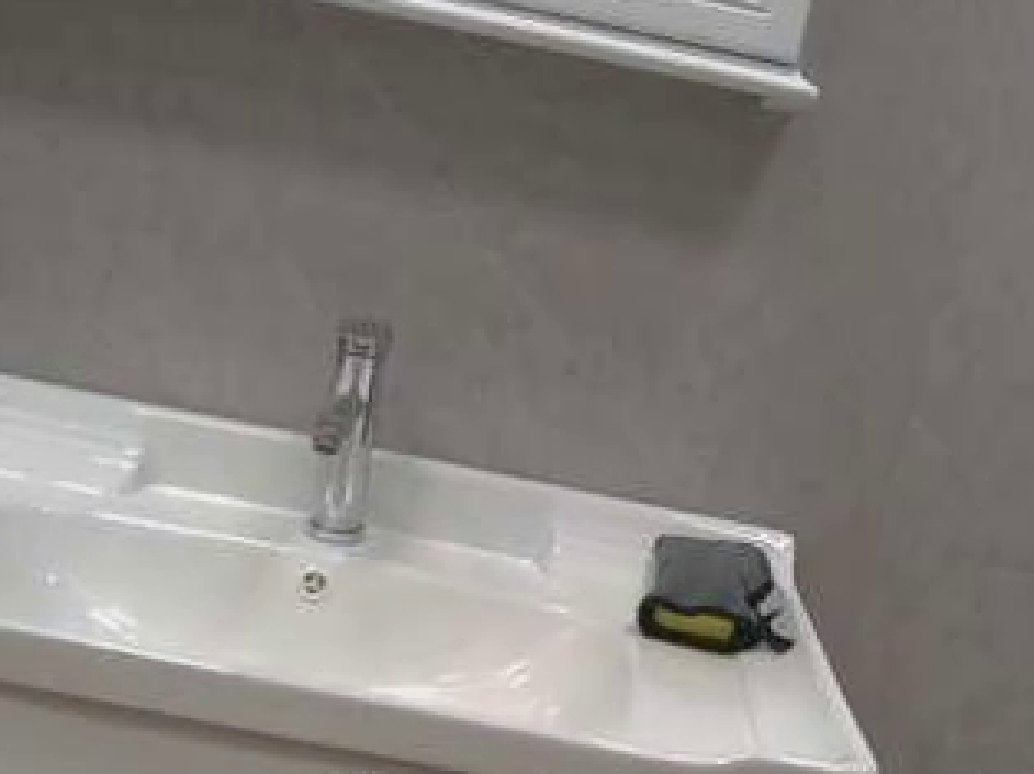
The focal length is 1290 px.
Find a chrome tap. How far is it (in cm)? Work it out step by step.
Position in the image: (344, 426)
Edge pixels: (330, 541), (361, 319)
Span in the image = √((361 - 330)² + (541 - 319)²) = 224 px
Real span ≈ 19.3 cm
Depth = focal length · real span / span in the image = 1290 · 19.3 / 224 = 111.1 cm
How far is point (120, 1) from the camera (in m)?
1.074
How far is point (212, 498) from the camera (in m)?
1.136
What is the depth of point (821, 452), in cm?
116.1
